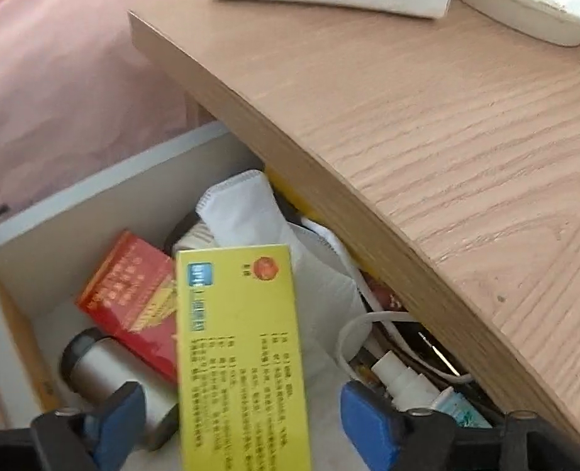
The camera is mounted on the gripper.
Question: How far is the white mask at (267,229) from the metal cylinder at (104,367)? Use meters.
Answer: about 0.114 m

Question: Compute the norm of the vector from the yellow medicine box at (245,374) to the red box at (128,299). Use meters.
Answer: about 0.098 m

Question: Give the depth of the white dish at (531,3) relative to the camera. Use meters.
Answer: about 0.241 m

